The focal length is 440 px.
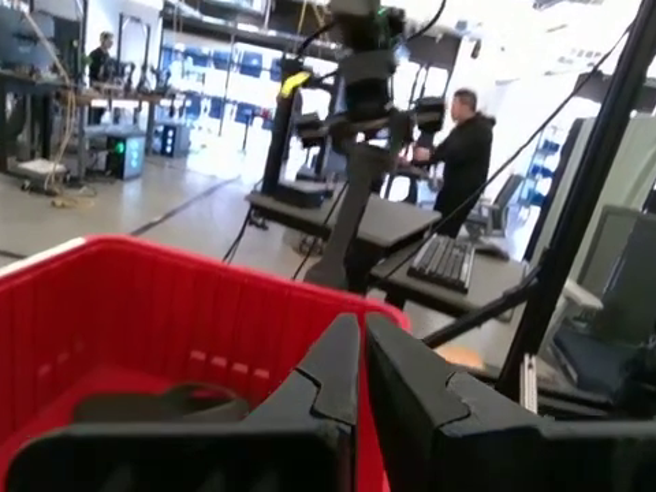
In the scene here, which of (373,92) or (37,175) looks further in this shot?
(37,175)

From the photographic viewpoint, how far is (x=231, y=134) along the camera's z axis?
5.737 metres

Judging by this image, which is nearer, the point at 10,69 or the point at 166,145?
the point at 10,69

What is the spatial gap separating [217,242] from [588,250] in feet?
8.903

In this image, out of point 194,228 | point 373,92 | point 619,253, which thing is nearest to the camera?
point 373,92

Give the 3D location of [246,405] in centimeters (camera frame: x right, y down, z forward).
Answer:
(-10.5, 20.4, 56.3)

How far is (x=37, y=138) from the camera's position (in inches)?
174.39

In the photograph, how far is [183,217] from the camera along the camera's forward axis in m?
4.099

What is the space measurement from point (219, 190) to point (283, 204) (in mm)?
4120

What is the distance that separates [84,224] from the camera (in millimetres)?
3465

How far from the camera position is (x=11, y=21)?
3.765 metres

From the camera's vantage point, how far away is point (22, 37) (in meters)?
3.875

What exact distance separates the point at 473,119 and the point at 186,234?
8.025 ft

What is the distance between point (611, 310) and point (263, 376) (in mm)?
1982

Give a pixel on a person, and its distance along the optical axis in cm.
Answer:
(465, 137), 321.5 cm

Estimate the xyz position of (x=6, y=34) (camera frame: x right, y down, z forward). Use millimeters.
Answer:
(-2787, -1829, 3746)

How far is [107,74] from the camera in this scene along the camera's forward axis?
16.406 ft

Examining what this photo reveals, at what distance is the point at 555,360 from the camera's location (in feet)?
6.215
